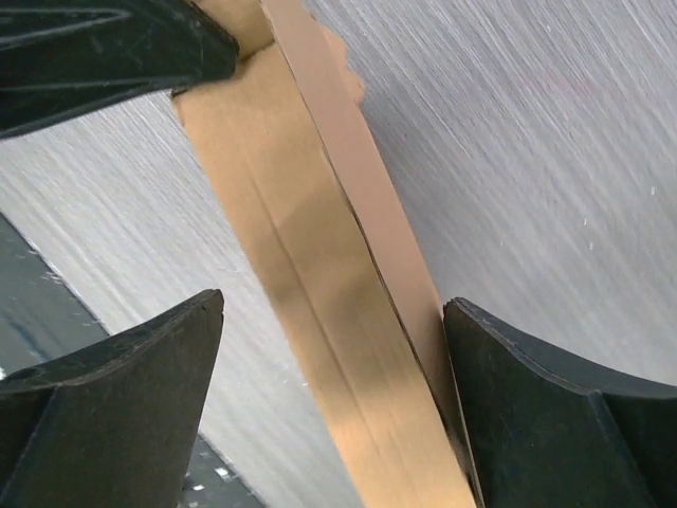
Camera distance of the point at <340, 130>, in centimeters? 15.6 cm.
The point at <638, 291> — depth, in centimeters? 34.5 cm.
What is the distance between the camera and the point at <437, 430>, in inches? 6.2 in.
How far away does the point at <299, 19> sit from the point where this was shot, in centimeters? 14.0 cm.
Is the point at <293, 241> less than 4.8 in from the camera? No.
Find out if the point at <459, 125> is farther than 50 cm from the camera No.
